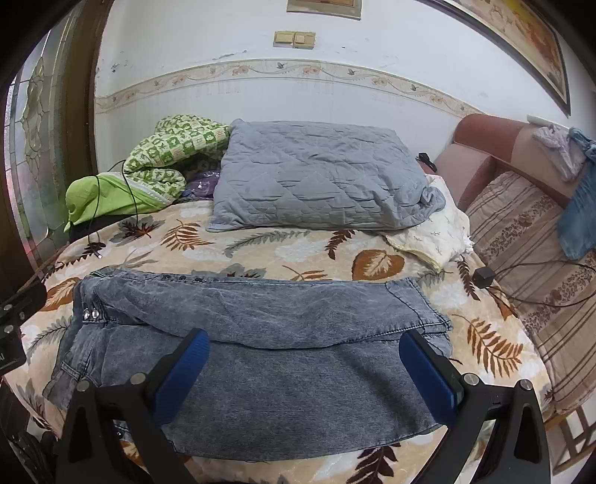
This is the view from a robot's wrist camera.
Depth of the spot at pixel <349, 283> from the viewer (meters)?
0.423 m
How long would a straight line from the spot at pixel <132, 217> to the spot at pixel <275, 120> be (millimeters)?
688 mm
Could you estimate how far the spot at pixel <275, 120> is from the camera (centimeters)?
84.2 cm
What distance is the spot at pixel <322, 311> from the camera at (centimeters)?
31.4 cm
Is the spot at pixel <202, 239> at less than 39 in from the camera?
Yes
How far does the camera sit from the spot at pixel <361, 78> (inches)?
28.8 in
